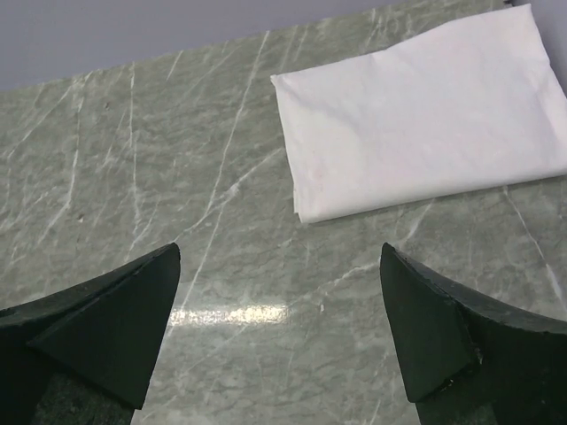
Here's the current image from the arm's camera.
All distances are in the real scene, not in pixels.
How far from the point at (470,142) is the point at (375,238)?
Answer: 14.5 centimetres
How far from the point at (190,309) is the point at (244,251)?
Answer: 9.1 centimetres
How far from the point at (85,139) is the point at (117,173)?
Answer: 10.5 centimetres
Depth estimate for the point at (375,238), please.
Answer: 38.1 centimetres
